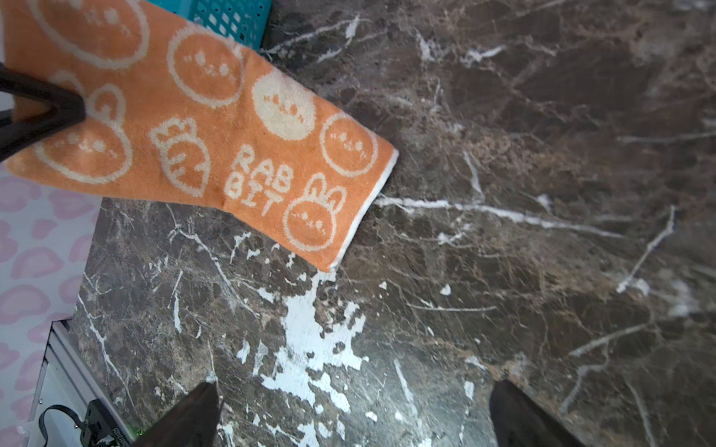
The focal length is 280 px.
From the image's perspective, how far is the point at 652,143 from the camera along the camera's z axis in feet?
0.584

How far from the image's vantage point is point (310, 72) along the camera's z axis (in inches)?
12.19

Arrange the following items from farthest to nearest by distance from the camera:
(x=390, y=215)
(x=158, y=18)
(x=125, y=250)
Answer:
(x=125, y=250)
(x=390, y=215)
(x=158, y=18)

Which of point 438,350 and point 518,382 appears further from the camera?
point 438,350

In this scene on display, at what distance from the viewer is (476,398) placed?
0.667 feet

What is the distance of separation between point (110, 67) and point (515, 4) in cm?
28.1

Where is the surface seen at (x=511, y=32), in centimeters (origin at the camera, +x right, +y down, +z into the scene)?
(11.6, -13.5, 22.3)

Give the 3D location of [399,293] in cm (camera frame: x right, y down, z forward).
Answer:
(3.5, 5.6, 23.8)

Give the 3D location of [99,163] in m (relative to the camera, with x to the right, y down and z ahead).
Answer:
(-0.172, -0.037, 0.188)

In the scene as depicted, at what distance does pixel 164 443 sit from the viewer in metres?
0.068

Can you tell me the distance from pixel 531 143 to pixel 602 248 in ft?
0.261

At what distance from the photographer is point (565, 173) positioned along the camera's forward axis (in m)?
0.196

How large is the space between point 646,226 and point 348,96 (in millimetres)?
245

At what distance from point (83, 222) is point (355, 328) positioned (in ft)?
2.008

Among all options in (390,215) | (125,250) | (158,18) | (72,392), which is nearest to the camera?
(158,18)

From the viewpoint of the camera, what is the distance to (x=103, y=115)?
0.181m

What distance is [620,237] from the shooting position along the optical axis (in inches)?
7.05

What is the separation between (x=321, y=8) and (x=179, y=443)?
361 millimetres

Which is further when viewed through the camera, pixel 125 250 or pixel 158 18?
pixel 125 250

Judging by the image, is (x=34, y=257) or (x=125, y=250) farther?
(x=34, y=257)

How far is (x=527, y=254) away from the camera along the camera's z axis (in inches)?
7.88

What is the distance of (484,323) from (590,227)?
0.091 meters

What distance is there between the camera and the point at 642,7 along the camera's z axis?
0.619 feet
